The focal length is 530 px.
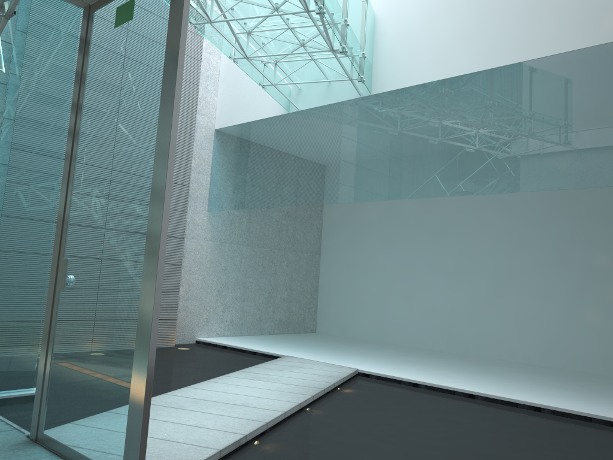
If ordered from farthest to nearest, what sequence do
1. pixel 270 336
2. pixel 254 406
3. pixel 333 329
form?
1. pixel 333 329
2. pixel 270 336
3. pixel 254 406

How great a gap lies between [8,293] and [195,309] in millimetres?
3839

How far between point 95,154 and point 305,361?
344cm

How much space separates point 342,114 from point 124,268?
149 inches

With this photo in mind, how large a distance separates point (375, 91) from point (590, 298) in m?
3.27

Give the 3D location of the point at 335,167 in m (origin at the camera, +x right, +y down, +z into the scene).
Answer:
(0.30, -0.45, 5.45)

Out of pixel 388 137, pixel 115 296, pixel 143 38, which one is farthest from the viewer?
pixel 388 137

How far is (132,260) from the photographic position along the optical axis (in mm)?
2027

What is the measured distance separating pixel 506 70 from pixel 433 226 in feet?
10.1

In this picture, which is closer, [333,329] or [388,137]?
[388,137]

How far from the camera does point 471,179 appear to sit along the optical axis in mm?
4454

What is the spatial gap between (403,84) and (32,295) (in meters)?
3.70

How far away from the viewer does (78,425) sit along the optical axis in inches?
83.3

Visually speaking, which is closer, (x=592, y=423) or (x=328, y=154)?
(x=592, y=423)

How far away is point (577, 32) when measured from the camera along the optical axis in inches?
160

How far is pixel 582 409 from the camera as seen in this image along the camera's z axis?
3.76 metres

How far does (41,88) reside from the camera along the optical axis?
9.42ft

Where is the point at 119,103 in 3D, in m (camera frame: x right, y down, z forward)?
(-0.80, -0.46, 2.27)

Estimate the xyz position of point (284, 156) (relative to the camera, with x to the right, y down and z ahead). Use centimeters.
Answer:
(-25, -62, 596)

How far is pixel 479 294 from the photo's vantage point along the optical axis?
21.7 feet

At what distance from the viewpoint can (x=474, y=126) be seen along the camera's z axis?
4.51m

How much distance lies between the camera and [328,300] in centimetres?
815
